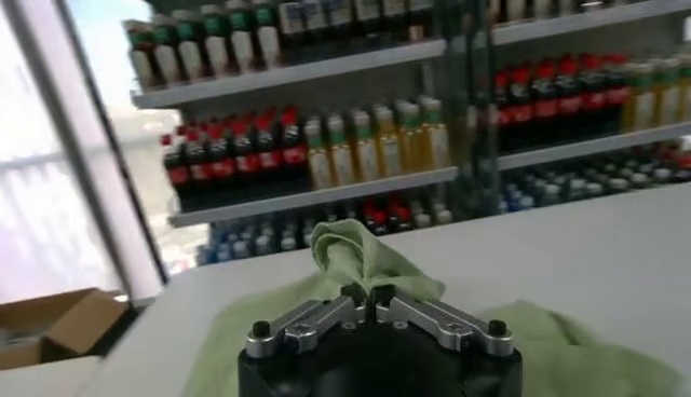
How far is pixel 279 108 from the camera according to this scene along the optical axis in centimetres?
128.8

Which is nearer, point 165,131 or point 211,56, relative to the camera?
point 211,56

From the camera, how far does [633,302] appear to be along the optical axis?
0.350 m

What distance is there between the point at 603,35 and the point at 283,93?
4.006 ft

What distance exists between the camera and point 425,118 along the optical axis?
1.083 meters

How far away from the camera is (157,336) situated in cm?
42.7

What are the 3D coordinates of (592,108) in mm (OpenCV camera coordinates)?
(748, -290, 1070)

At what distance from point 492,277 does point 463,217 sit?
0.714 metres

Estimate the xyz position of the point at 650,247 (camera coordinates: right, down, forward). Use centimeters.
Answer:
(36.8, 5.2, 42.6)

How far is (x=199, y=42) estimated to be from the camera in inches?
39.65

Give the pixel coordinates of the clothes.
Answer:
(362,254)

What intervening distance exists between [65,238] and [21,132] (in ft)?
1.837

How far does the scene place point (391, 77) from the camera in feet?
4.409

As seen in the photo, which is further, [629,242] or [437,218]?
[437,218]

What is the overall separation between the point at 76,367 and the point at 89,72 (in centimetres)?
77.8

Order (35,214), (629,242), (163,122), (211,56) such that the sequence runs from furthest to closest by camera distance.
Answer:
1. (35,214)
2. (163,122)
3. (211,56)
4. (629,242)

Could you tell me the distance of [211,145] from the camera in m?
1.056

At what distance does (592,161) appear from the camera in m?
1.325
